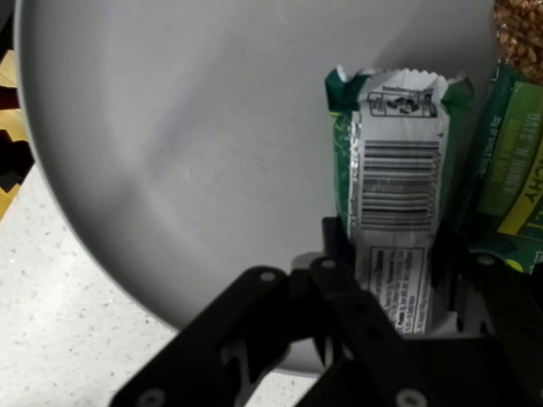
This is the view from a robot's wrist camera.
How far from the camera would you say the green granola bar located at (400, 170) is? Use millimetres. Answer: around 137 millimeters
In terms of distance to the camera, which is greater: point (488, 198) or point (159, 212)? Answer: point (159, 212)
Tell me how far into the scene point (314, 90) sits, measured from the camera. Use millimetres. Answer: around 180 millimeters
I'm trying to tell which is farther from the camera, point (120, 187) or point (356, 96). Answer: point (120, 187)
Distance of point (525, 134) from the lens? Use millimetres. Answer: around 152 millimeters
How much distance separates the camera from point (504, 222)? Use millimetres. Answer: around 162 millimeters
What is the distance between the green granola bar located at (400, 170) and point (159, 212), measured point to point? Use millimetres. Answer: around 122 millimeters
